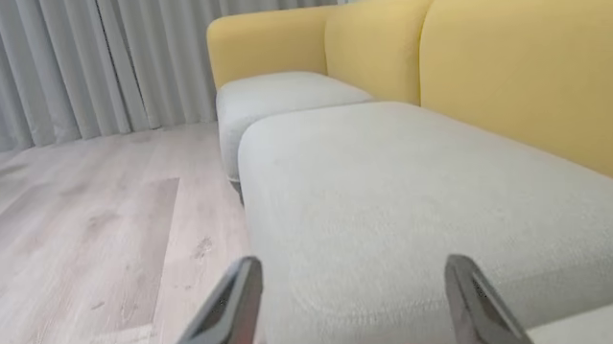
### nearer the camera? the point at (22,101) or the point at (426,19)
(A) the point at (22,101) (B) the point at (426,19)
(B) the point at (426,19)

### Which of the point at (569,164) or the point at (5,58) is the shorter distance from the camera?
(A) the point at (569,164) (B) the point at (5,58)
(A) the point at (569,164)

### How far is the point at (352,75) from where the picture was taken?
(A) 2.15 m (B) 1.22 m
(A) 2.15 m

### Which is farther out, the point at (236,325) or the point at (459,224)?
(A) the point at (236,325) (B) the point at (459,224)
(B) the point at (459,224)

